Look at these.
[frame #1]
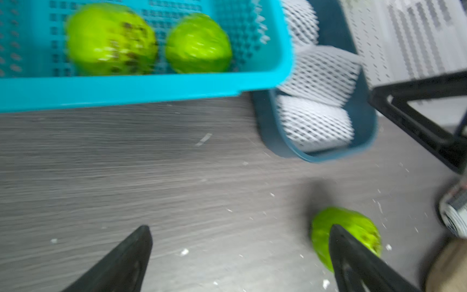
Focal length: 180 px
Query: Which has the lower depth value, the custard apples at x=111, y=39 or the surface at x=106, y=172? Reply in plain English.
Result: Comparing how far the custard apples at x=111, y=39 and the surface at x=106, y=172 are from the camera, the nearer is the custard apples at x=111, y=39.
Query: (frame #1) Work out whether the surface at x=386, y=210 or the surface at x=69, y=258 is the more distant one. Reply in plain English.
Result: Between the surface at x=386, y=210 and the surface at x=69, y=258, the object deeper in the scene is the surface at x=386, y=210.
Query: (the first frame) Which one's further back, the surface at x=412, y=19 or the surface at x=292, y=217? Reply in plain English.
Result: Of the pair the surface at x=412, y=19 and the surface at x=292, y=217, the one farther out is the surface at x=412, y=19.
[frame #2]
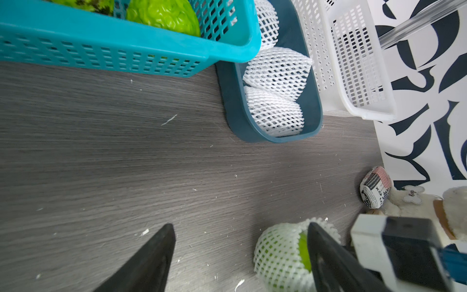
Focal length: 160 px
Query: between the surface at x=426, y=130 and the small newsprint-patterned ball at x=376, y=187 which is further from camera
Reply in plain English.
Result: Of the surface at x=426, y=130 and the small newsprint-patterned ball at x=376, y=187, the one with the larger depth is the surface at x=426, y=130.
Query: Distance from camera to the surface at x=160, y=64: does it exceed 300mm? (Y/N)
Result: N
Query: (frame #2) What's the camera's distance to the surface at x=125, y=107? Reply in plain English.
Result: The estimated depth of the surface at x=125, y=107 from the camera is 177mm.
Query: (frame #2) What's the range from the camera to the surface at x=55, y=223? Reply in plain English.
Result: The surface at x=55, y=223 lies at roughly 134mm from the camera.
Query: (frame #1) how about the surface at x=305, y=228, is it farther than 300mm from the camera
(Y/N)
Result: N
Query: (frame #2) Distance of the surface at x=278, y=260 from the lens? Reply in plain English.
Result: From the lens, the surface at x=278, y=260 is about 177mm away.
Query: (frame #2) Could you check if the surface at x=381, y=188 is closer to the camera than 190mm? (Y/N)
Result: N
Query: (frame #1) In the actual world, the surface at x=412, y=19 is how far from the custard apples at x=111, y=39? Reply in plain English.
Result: A string stretched from the surface at x=412, y=19 to the custard apples at x=111, y=39 would measure 558mm.
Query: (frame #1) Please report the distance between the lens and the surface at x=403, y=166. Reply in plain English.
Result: Looking through the camera, the surface at x=403, y=166 is about 346mm away.
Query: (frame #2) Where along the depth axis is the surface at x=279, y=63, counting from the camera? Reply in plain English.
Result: The surface at x=279, y=63 sits 258mm from the camera.
